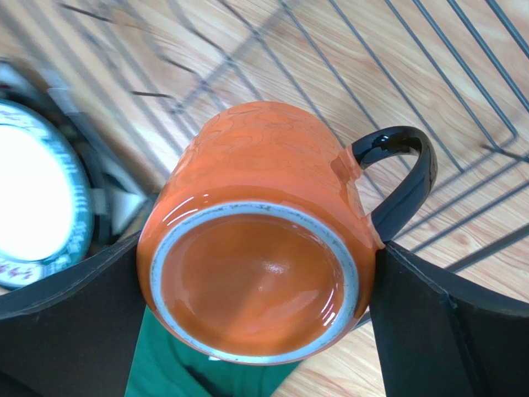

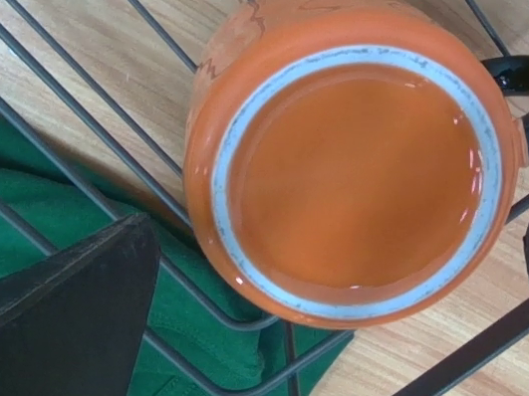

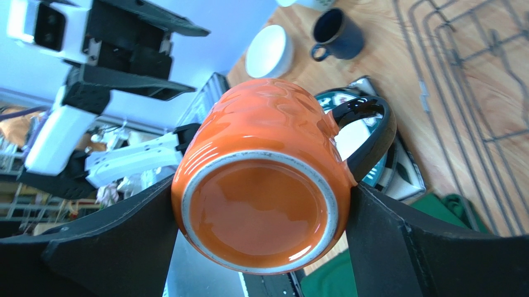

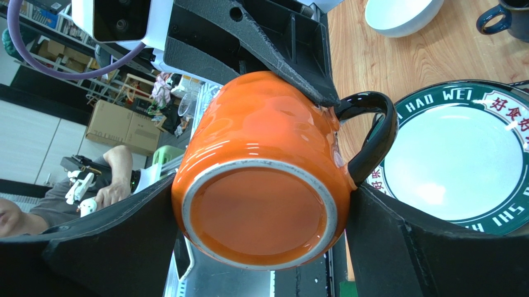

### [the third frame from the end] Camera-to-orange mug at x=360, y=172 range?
150 mm.

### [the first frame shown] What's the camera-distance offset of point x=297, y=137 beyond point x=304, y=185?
27 mm.

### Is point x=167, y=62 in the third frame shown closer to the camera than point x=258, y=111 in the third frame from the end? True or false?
False.

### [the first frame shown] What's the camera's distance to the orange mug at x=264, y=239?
111 mm.

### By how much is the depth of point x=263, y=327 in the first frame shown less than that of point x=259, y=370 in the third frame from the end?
130 mm.

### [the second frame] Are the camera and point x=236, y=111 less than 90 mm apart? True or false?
False.

